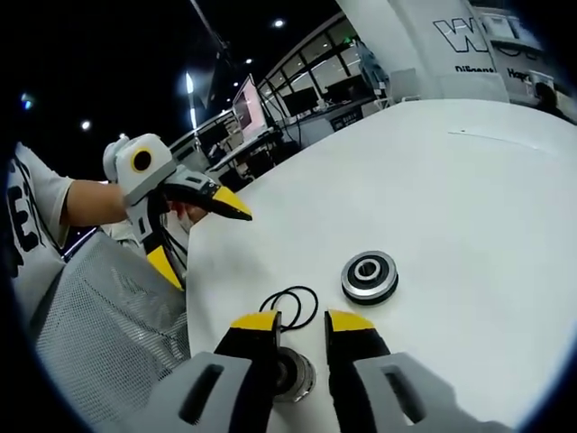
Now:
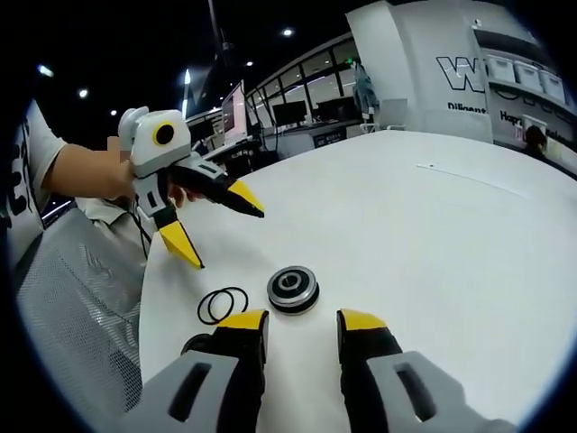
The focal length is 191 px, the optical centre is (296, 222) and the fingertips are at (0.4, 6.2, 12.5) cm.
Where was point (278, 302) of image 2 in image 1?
[355, 295]
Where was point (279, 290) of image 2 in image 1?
[355, 280]
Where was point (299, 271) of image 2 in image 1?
[376, 257]
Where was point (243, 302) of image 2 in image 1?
[312, 301]
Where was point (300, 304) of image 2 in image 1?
[381, 295]
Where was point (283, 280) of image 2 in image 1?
[359, 268]
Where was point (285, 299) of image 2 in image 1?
[363, 290]
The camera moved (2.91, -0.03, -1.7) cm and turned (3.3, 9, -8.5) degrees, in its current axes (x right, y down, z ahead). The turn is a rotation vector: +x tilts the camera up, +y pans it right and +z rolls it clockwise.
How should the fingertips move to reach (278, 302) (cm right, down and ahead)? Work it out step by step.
Match in image 1: (355, 295)
Lens distortion: too large to triangulate
Depth by eye ~ 14.1 cm
Right of the camera ~ -1.4 cm
Down from the camera ~ 6.3 cm
From the fingertips = (right, down, depth) - fingertips = (-1.4, 6.3, 14.1) - (0.4, 6.2, 12.5) = (-1.8, 0.1, 1.6) cm
Between the fingers? no
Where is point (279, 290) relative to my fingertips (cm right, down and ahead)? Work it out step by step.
Match in image 1: (355, 280)
Lens distortion: too large to triangulate
Depth by eye ~ 14.8 cm
Right of the camera ~ -1.4 cm
Down from the camera ~ 5.5 cm
From the fingertips = (right, down, depth) - fingertips = (-1.4, 5.5, 14.8) - (0.4, 6.2, 12.5) = (-1.8, -0.7, 2.3) cm
Between the fingers? no
